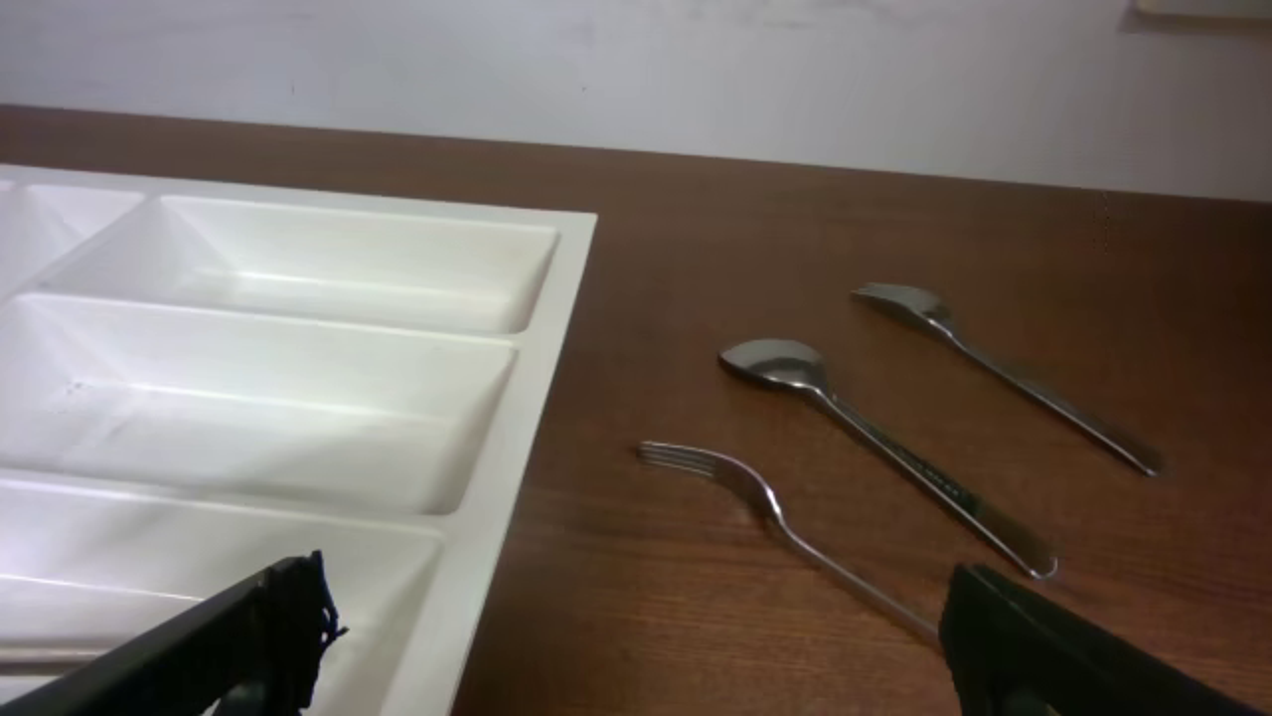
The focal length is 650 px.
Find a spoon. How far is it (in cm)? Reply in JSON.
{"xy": [770, 360], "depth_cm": 35.6}
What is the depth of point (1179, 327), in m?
0.412
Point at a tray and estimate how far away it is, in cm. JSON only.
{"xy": [281, 347], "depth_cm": 30.8}
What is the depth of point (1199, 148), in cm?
54.3
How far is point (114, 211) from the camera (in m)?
0.380
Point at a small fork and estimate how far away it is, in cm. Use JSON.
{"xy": [730, 474], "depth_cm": 30.4}
